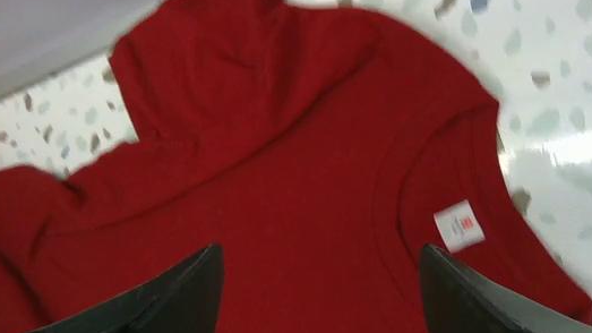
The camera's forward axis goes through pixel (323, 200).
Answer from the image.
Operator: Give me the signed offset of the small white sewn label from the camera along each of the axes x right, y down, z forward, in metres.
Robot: (0.091, 0.015, 0.305)
